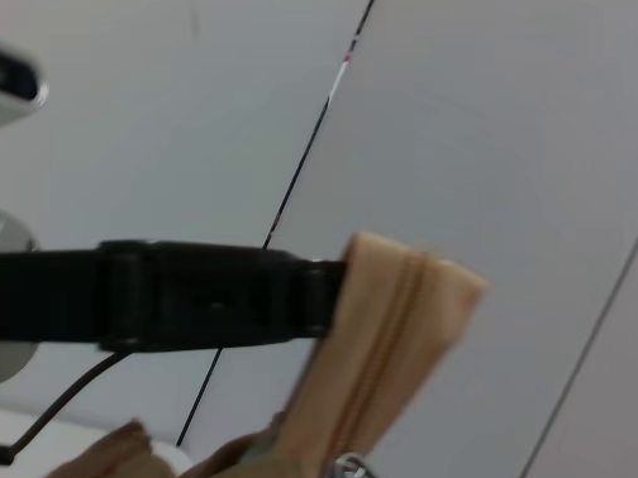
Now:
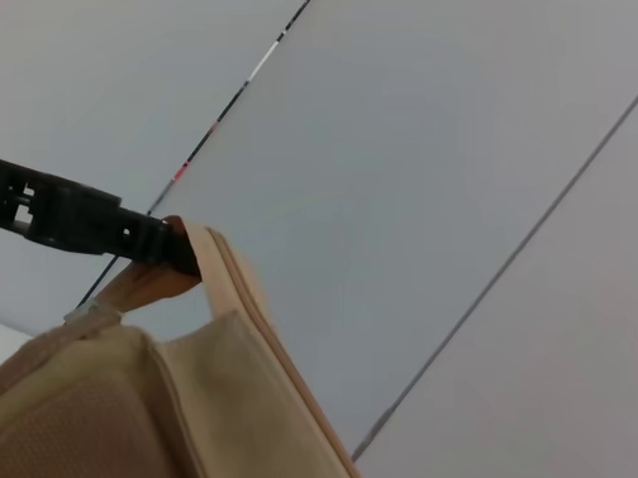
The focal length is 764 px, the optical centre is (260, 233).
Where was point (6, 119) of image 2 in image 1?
[95, 233]
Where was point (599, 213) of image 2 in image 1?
out of view
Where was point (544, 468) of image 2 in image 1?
out of view
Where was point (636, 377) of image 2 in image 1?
out of view
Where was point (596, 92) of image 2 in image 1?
out of view
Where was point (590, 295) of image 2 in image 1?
out of view
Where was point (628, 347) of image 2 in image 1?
out of view
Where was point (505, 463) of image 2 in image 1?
out of view
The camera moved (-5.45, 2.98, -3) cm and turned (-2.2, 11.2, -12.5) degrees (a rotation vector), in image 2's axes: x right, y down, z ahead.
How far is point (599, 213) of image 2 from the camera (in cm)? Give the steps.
In image 1: out of view, so can't triangulate
Depth ≈ 49.0 cm
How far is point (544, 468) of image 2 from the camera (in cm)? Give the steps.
In image 1: out of view, so can't triangulate
Depth ≈ 44.3 cm
